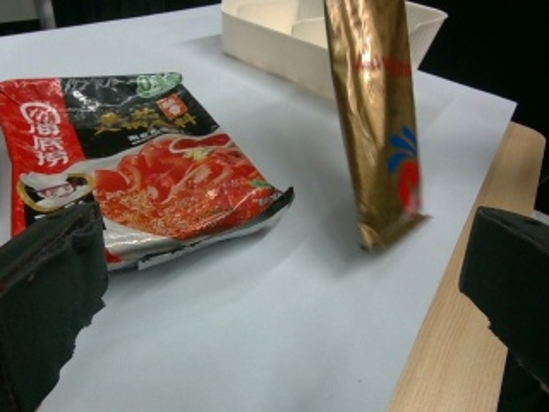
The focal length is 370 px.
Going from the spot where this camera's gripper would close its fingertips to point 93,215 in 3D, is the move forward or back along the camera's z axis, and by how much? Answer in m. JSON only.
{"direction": "back", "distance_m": 0.037}

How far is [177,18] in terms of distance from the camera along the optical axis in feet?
1.83

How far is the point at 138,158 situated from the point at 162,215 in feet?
0.20

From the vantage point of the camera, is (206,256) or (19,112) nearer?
(206,256)

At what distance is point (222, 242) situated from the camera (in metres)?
0.22

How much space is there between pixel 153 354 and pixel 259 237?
0.10m

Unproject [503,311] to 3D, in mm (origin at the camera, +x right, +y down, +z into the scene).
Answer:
(48, 22, 81)

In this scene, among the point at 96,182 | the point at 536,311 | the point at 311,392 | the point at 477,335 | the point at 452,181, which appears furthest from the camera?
the point at 452,181

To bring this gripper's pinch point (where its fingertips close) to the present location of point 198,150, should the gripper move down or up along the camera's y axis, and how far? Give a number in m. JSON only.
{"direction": "up", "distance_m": 0.043}

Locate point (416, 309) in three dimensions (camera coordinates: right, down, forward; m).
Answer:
(0.078, 0.058, 0.212)

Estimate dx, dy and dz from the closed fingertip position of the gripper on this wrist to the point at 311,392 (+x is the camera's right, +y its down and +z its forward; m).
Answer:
(0.014, 0.074, 0.051)

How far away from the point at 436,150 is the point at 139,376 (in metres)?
0.33

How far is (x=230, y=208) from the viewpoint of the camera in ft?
0.64

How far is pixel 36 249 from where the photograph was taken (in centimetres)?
6.2

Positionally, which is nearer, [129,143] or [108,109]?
[129,143]

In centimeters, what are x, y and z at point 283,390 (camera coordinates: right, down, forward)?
(0.4, 8.0, 16.2)

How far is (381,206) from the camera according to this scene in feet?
0.71

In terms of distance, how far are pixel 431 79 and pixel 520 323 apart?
0.53 meters

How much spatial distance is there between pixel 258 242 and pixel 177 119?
0.13 m

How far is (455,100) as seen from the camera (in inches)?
19.18

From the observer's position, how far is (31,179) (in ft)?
0.63

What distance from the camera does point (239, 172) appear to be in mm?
222

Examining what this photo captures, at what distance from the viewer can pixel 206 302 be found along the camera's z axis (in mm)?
188

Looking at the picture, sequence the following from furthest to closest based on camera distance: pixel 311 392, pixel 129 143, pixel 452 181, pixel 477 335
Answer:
pixel 452 181, pixel 129 143, pixel 477 335, pixel 311 392

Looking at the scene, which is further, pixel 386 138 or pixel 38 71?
pixel 38 71

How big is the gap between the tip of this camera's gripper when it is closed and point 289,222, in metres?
0.13

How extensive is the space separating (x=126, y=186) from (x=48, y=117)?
10.8cm
